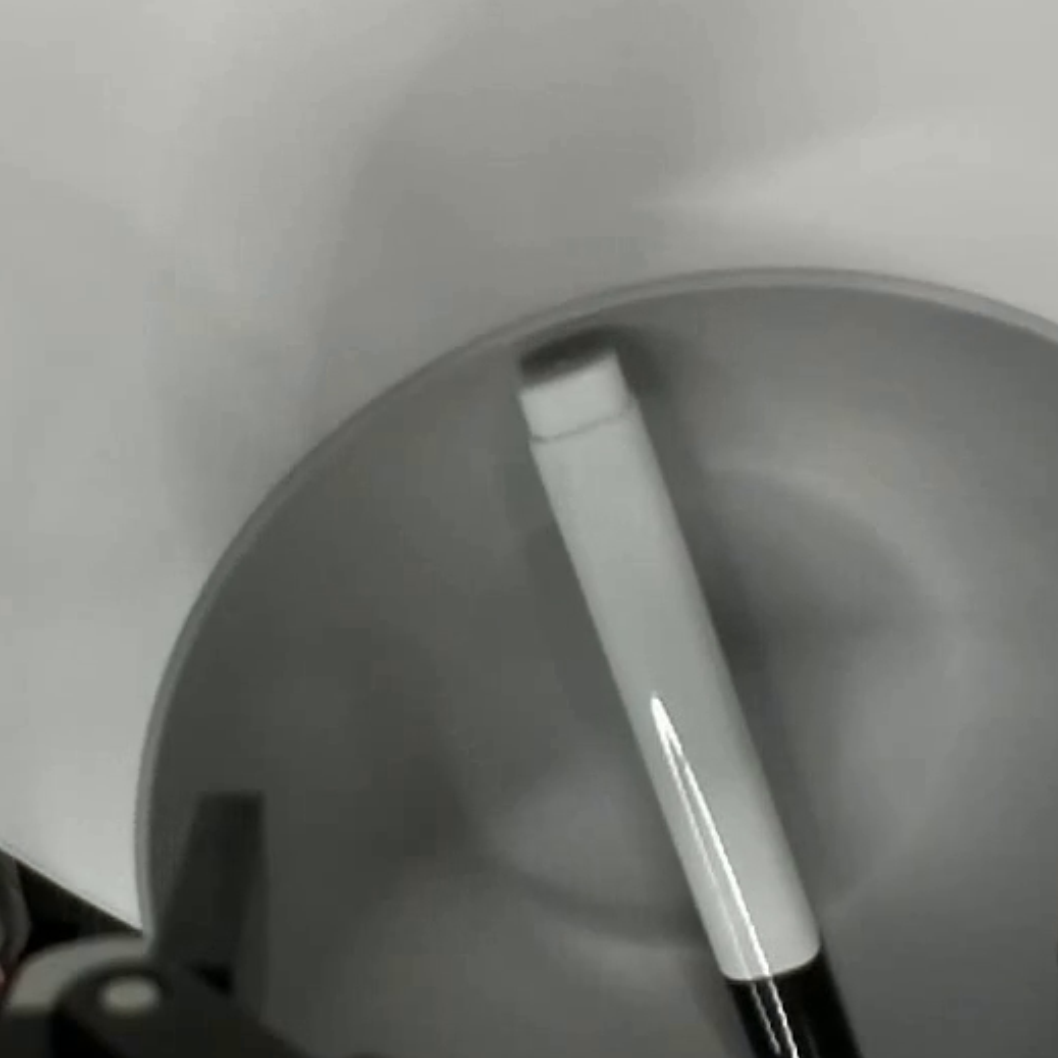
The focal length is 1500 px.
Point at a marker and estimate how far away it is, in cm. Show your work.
Position in the image: (584, 418)
Edge pixels: (643, 754), (743, 719)
Apparent size = √((743 − 643)² + (754 − 719)²) = 106 px
Actual size ≈ 1.6 cm
Distance from the camera = focal length × actual size / apparent size = 1500 × 1.6 / 106 = 22.6 cm
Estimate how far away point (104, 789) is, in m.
0.28
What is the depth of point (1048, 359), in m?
0.19
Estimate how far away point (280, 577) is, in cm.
20.5
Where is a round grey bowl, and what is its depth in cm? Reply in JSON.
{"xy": [1018, 592], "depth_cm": 25.1}
